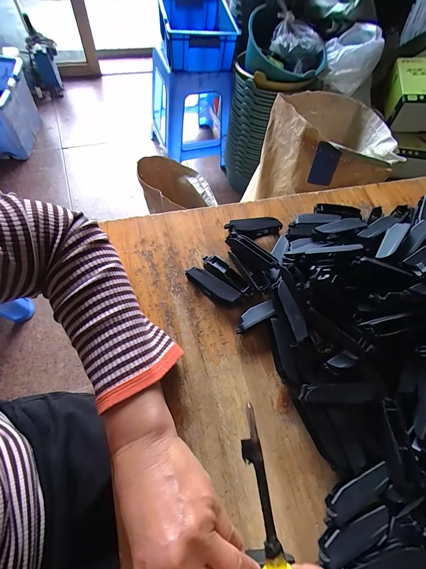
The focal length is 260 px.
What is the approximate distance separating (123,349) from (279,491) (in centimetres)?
19.2

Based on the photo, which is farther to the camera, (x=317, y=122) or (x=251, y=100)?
(x=251, y=100)

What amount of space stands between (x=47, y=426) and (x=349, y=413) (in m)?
0.383

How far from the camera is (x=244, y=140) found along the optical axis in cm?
111.2

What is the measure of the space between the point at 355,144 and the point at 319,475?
35.56 inches

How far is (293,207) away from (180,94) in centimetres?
100.2

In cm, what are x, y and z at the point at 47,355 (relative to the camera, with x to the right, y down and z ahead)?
(-59.8, 25.7, 95.4)

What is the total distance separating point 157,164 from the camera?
68.2cm

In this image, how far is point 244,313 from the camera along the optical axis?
28.8cm

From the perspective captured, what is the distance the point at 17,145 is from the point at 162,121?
2.247ft

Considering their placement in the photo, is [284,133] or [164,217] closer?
[164,217]

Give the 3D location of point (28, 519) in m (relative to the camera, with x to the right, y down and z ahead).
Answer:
(-0.202, 0.257, 0.288)

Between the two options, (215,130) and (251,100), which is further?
(215,130)

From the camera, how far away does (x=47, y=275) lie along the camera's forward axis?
0.762 feet

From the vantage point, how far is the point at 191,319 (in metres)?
0.296

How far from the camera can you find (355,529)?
8.71 inches

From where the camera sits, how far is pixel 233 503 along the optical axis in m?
0.233

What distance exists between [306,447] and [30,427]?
0.352 m

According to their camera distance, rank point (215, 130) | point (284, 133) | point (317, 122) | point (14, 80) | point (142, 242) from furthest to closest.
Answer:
point (215, 130) > point (14, 80) > point (317, 122) > point (284, 133) > point (142, 242)

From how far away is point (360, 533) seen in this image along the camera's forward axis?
0.220 meters

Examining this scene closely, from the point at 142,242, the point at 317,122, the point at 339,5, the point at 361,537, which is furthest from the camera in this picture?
the point at 339,5

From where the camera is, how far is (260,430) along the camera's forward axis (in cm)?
25.8

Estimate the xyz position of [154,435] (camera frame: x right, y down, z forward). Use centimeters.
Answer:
(-4.5, 11.6, 20.2)
